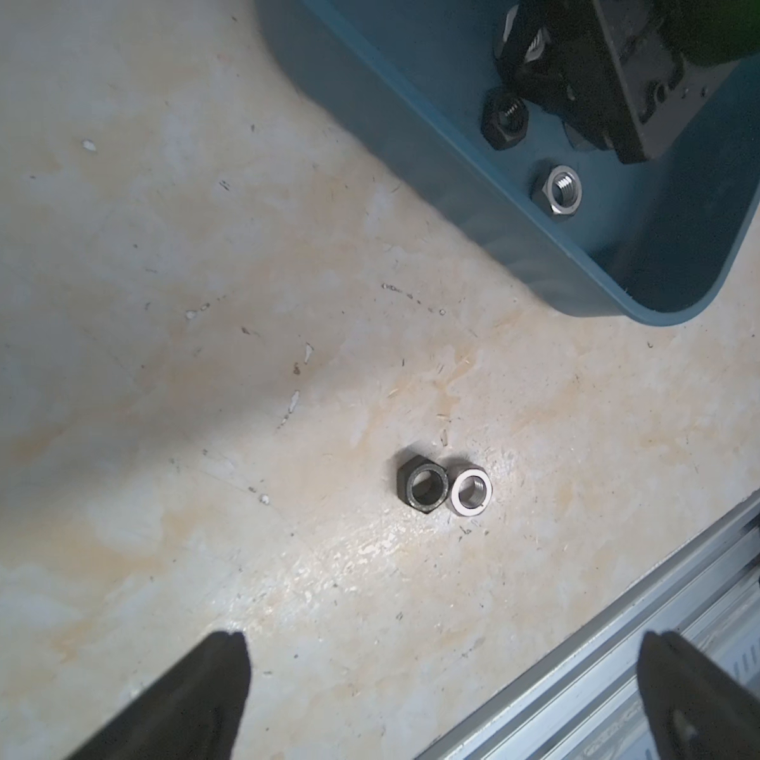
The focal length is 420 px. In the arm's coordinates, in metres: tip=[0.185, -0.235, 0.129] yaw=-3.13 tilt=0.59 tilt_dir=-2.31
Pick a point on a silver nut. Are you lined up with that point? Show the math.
Silver nut: at (557, 194)
Going straight down, the gripper lands at: (328, 504)
Gap right in the image: about 0.125 m
Gap up in the image: about 0.150 m
Image right, in the arm's axes = (cos(yaw), sin(yaw)) = (cos(-3.13), sin(-3.13)) = (-1.000, -0.012)
Image up, in the arm's axes = (-sin(yaw), cos(yaw)) = (0.012, -1.000)
Move = gap right * image right + gap up * image up = 0.125 * (-1.000, -0.012) + 0.150 * (0.012, -1.000) = (-0.123, -0.151) m
Goal = tip + move = (0.185, -0.235) + (-0.123, -0.151) = (0.062, -0.386) m
Distance to move = sqrt((-0.123)^2 + (-0.151)^2) = 0.195 m
Lined up (within 0.02 m)? 0.195 >= 0.02, so no
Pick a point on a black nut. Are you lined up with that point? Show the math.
Black nut: at (506, 114)
Going straight down, the gripper lands at: (328, 504)
Gap right in the image: about 0.086 m
Gap up in the image: about 0.177 m
Image right, in the arm's axes = (cos(yaw), sin(yaw)) = (cos(-3.13), sin(-3.13)) = (-1.000, -0.012)
Image up, in the arm's axes = (-sin(yaw), cos(yaw)) = (0.012, -1.000)
Move = gap right * image right + gap up * image up = 0.086 * (-1.000, -0.012) + 0.177 * (0.012, -1.000) = (-0.084, -0.178) m
Goal = tip + move = (0.185, -0.235) + (-0.084, -0.178) = (0.101, -0.413) m
Distance to move = sqrt((-0.084)^2 + (-0.178)^2) = 0.197 m
Lined up (within 0.02 m)? 0.197 >= 0.02, so no
